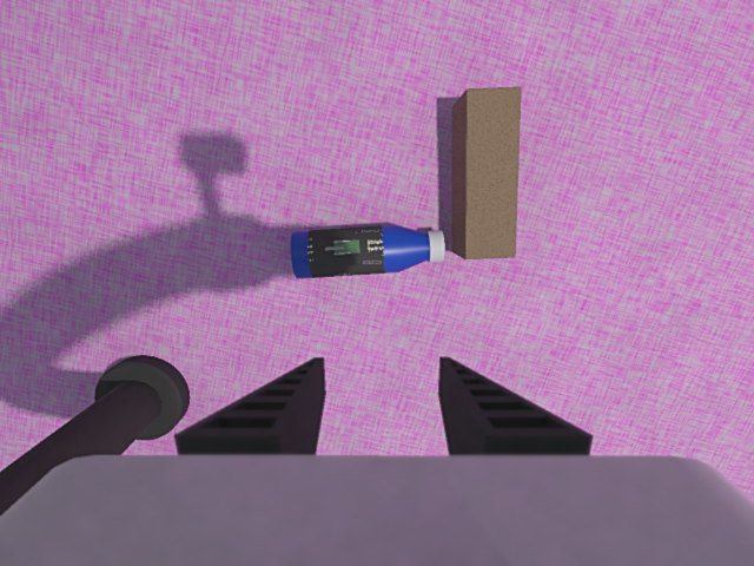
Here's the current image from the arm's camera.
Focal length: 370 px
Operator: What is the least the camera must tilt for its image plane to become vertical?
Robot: 78 degrees
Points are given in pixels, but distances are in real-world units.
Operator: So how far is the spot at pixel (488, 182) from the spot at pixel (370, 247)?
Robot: 11 centimeters
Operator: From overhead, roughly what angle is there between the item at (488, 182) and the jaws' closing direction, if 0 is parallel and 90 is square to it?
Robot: 88 degrees
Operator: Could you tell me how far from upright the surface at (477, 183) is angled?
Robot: 90 degrees
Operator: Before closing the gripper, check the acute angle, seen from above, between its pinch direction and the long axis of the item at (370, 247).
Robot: 3 degrees
